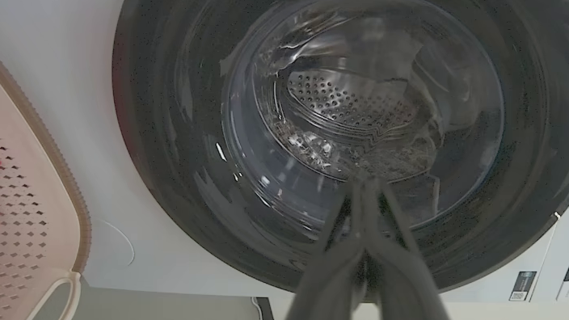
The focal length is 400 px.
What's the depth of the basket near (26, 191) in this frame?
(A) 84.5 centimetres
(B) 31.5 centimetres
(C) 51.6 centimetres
C
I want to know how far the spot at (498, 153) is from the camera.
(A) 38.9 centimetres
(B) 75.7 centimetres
A
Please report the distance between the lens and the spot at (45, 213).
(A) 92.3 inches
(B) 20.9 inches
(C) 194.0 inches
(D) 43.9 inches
B
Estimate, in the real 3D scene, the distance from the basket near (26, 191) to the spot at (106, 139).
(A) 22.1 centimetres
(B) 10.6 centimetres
B
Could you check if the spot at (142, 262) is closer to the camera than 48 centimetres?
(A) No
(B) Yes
A
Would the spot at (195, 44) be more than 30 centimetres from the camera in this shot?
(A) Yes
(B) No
A
